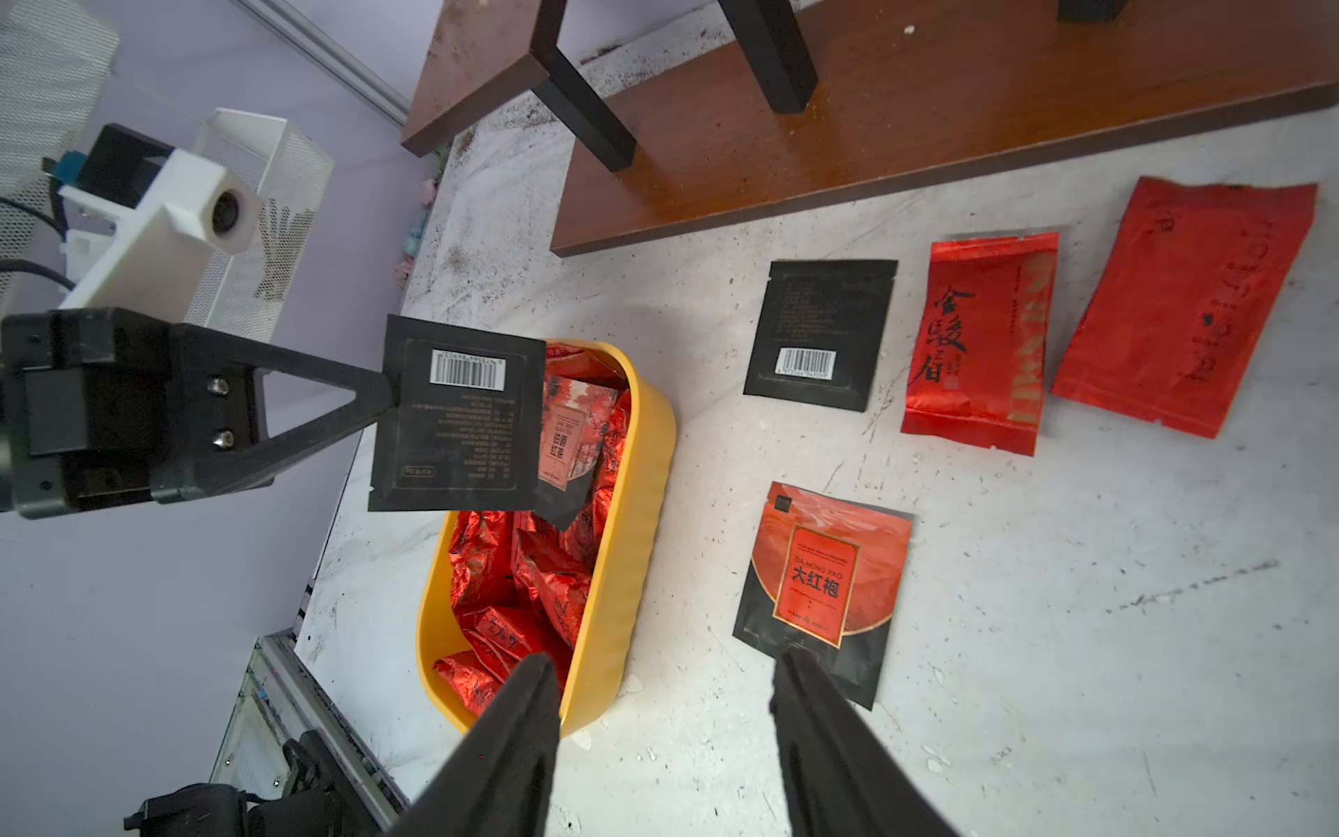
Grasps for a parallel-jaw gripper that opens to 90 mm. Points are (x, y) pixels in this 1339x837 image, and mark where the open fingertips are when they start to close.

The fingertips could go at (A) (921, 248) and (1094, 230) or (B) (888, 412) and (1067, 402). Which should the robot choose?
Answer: B

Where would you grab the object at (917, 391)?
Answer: [[900, 342], [1075, 347]]

